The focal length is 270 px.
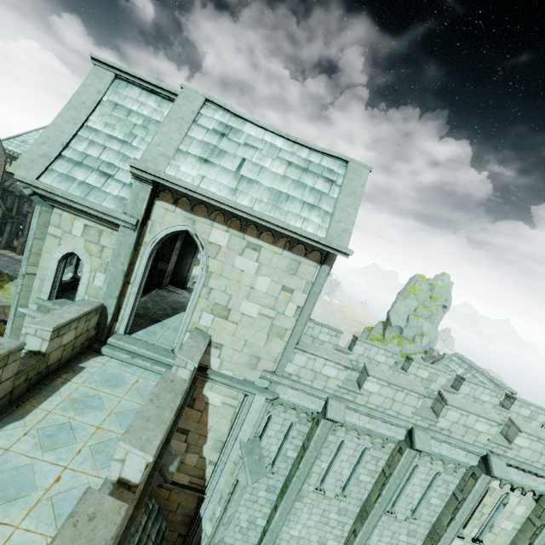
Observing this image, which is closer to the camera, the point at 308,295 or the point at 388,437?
the point at 308,295

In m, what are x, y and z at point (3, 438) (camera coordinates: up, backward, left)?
(-3.26, -5.36, 5.28)

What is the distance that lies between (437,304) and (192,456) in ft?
178

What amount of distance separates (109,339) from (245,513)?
879cm

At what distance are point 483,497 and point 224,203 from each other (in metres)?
15.4

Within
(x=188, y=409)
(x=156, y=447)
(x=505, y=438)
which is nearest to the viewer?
(x=156, y=447)

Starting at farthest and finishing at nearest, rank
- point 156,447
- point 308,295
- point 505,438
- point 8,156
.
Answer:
point 8,156 → point 505,438 → point 308,295 → point 156,447

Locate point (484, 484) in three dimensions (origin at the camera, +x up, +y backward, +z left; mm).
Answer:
(-8071, -10352, -8039)

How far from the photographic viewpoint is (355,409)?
9.91 meters

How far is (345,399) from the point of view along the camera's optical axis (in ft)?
32.3

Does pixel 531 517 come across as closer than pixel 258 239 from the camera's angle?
No

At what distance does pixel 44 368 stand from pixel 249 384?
586 cm

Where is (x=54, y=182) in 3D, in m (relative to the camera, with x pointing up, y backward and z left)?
(2.66, -8.05, 6.46)

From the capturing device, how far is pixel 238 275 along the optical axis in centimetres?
902

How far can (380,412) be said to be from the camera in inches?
392

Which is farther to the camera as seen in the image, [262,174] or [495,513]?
[495,513]

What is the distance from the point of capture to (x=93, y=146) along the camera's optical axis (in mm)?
8734

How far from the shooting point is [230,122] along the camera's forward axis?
8719 millimetres

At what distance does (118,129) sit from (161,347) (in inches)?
294

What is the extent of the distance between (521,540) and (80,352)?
18611mm

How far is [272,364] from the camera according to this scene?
962 centimetres

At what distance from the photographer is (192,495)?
10.6 m

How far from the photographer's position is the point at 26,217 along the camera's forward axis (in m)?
42.0
